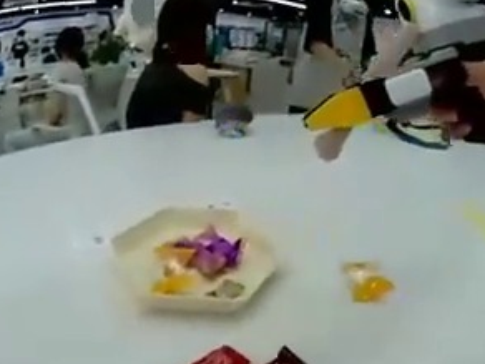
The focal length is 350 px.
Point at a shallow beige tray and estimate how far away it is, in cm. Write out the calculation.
Position in the image: (135, 245)
Edges: (117, 260), (274, 260)
Apparent span = 274 − 117 = 157 px
Real span ≈ 19.9 cm
Distance from the camera = focal length × real span ÷ apparent span = 350 × 19.9 ÷ 157 = 44.4 cm
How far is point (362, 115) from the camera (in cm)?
24.1
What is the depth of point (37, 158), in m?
0.748
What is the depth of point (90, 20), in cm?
478.8
